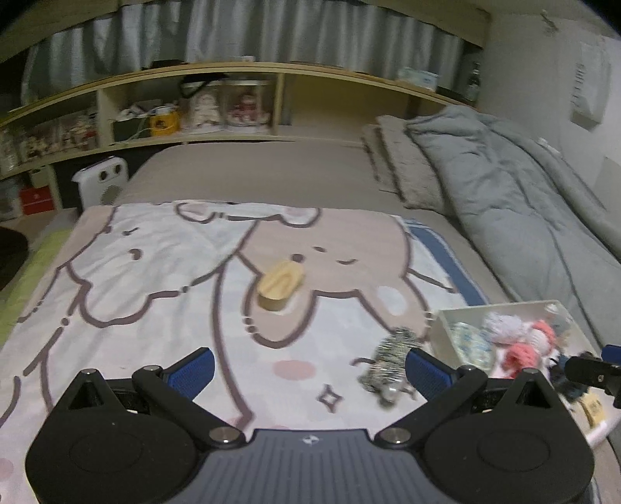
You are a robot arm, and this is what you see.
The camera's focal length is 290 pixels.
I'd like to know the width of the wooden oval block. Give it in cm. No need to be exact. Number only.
5
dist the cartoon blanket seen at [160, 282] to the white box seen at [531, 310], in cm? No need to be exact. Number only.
62
